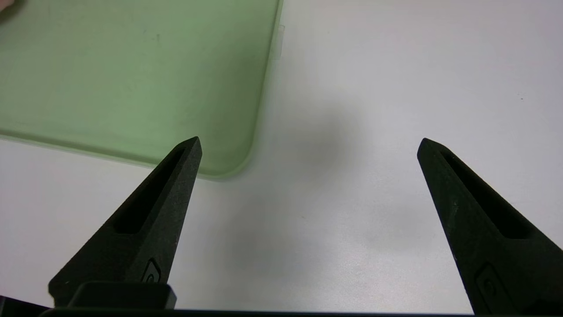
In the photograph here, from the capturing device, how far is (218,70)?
0.818 feet

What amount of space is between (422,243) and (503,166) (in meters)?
0.088

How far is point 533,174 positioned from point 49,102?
0.421 m

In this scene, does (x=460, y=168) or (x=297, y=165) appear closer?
(x=460, y=168)

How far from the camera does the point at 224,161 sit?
0.245 metres

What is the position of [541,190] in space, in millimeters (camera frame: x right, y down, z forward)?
(202, 24, 221)

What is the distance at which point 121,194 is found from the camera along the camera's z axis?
0.830 ft

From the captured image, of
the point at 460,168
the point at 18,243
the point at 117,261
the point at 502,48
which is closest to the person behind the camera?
the point at 117,261

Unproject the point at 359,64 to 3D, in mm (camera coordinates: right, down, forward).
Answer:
(63, -81, 240)

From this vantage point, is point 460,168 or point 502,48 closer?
point 460,168

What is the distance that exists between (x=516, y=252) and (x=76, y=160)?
12.23 inches

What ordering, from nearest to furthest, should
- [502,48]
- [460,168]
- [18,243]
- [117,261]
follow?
1. [117,261]
2. [460,168]
3. [502,48]
4. [18,243]

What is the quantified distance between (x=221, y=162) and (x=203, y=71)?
0.267 ft

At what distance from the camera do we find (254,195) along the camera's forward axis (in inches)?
9.52

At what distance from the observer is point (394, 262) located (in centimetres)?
22.9

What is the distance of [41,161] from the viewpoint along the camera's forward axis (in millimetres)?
261

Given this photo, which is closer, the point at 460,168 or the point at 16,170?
the point at 460,168

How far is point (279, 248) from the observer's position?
238mm

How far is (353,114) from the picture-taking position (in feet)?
0.780

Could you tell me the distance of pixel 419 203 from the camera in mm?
229

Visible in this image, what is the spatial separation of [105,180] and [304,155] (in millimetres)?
179

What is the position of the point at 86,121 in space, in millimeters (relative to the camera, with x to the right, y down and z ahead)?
(-179, -35, 258)

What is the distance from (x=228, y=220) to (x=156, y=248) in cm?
16.9
